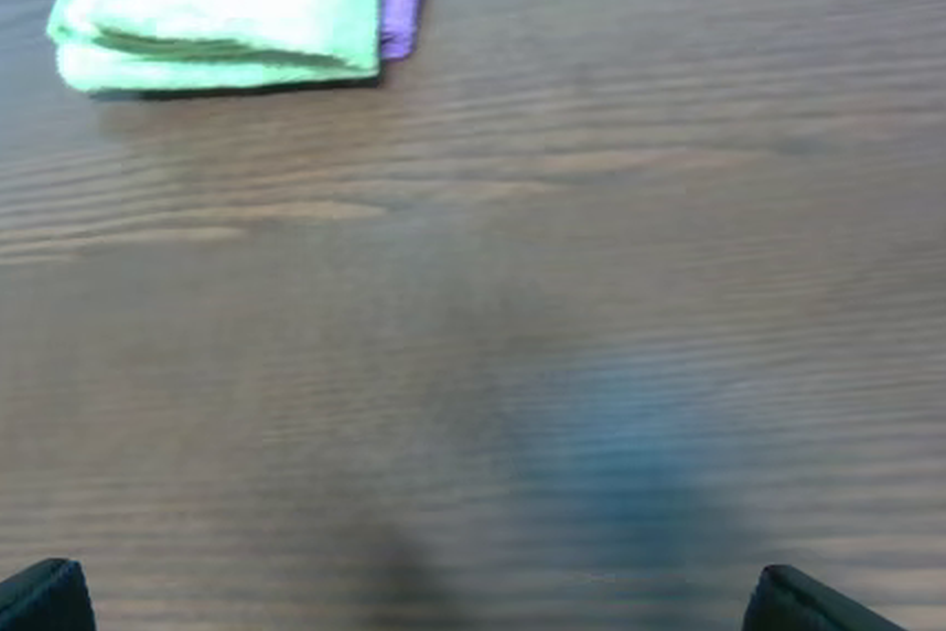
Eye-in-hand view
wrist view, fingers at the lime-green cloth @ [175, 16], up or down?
up

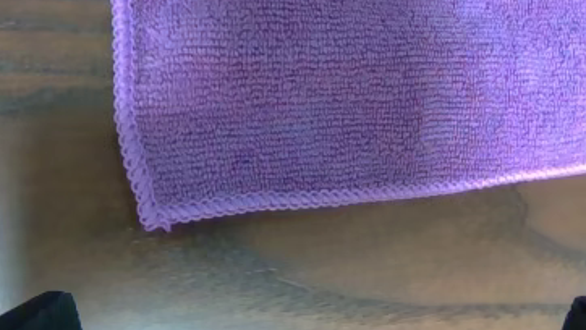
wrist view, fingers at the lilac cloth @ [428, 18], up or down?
up

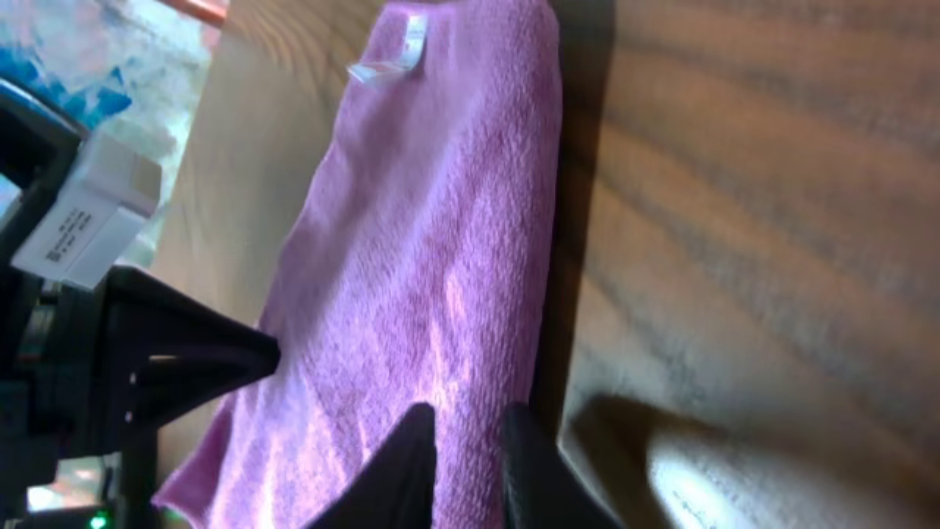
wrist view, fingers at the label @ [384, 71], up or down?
up

